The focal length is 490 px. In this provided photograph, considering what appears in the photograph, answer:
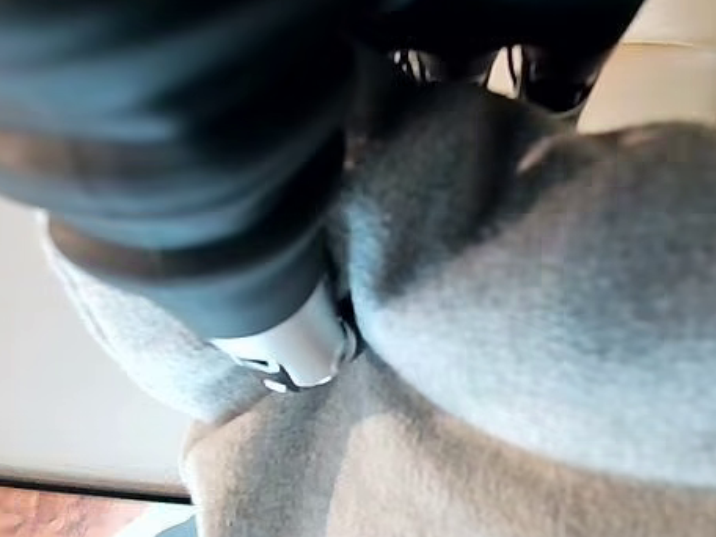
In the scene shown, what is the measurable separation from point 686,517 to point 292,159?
0.301 feet

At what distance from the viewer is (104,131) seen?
6.1 centimetres

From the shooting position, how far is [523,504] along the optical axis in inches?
3.75

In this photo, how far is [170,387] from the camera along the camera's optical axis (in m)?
0.11

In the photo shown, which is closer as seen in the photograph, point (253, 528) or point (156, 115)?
point (156, 115)

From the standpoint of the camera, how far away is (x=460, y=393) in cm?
9.9

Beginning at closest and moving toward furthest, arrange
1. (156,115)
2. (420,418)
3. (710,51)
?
1. (156,115)
2. (420,418)
3. (710,51)

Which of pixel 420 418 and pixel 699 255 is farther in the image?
pixel 420 418

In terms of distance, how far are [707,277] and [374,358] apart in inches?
2.42

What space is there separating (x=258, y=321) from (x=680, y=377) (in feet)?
0.24

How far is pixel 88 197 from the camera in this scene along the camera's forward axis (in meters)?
0.07

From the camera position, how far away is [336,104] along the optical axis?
0.241 ft

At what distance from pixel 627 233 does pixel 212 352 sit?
87mm

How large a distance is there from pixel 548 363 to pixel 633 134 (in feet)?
0.14

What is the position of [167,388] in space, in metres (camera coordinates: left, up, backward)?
(0.045, -0.028, -0.113)

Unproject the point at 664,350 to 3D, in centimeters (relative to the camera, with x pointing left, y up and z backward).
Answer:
(-5.0, -1.4, -8.2)

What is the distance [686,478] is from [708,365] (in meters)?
0.02

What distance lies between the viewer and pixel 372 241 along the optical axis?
0.281 feet

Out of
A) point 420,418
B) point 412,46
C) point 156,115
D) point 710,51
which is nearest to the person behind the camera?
point 156,115

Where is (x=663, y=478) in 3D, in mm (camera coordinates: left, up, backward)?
(-55, -38, -88)

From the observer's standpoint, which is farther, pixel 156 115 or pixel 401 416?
pixel 401 416

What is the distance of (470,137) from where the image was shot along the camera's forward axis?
0.08 metres

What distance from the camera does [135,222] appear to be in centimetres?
7.1
